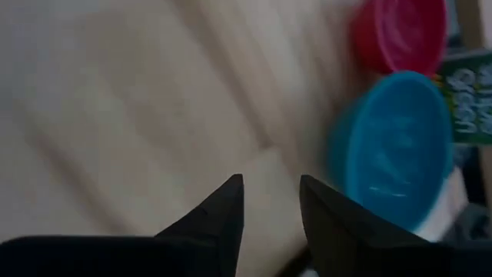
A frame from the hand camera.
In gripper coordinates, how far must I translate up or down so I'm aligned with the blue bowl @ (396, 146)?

down by 5.2 centimetres

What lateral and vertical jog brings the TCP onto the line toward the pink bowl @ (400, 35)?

right by 15.7 centimetres, up by 6.8 centimetres

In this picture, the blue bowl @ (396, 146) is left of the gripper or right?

right

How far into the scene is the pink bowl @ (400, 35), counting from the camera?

27.1 centimetres

